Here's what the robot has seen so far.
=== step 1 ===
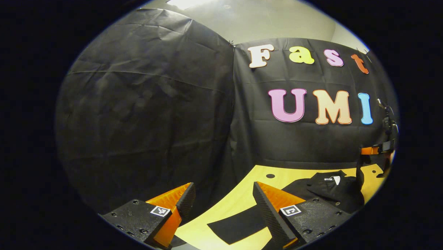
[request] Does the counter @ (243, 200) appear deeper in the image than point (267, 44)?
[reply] No.
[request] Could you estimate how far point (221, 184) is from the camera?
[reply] 84.1cm.
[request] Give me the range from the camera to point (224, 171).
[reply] 87.3cm.
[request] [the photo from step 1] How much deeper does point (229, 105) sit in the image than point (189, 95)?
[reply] 31.8cm.
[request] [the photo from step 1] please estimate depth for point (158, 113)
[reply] 47.8cm.
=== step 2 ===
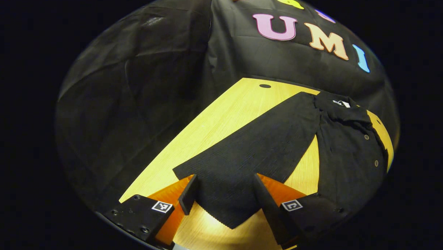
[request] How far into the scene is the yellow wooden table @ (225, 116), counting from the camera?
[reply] 26.8cm.
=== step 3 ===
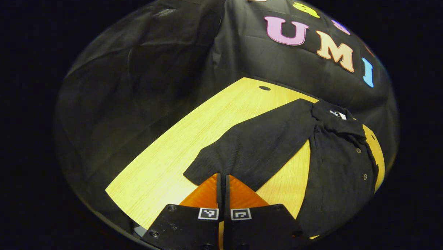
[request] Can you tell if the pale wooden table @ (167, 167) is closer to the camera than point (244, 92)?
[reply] Yes.
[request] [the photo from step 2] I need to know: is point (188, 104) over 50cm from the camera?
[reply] Yes.
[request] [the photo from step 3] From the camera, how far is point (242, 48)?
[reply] 62.3cm.
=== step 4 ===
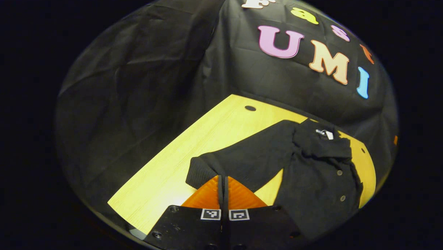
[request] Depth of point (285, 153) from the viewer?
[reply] 25.4cm.
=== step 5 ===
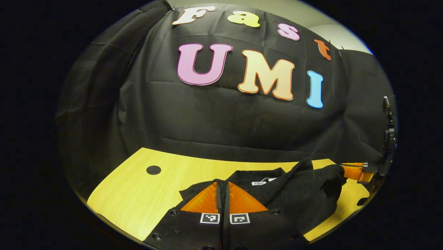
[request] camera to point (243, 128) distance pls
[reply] 60.6cm.
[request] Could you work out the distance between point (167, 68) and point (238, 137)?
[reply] 59.7cm.
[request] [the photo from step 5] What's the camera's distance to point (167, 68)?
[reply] 51.3cm.
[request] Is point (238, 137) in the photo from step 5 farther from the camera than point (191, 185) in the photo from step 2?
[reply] Yes.
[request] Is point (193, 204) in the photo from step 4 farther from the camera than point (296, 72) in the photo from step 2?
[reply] No.
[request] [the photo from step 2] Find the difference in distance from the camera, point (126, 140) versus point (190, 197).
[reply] 23.9cm.
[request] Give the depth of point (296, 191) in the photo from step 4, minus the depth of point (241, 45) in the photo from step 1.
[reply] -83.0cm.
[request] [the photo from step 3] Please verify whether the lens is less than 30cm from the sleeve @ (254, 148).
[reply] Yes.
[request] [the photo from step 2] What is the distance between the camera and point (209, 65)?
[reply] 69.7cm.
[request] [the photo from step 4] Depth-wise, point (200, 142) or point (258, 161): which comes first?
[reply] Point (258, 161).
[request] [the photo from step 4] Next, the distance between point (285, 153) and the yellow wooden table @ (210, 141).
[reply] 19.6cm.
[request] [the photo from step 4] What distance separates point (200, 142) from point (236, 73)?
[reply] 65.6cm.
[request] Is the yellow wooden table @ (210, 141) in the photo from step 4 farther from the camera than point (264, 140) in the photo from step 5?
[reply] No.
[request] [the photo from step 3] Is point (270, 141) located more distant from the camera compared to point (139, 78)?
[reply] No.
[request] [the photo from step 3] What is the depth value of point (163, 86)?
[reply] 45.1cm.
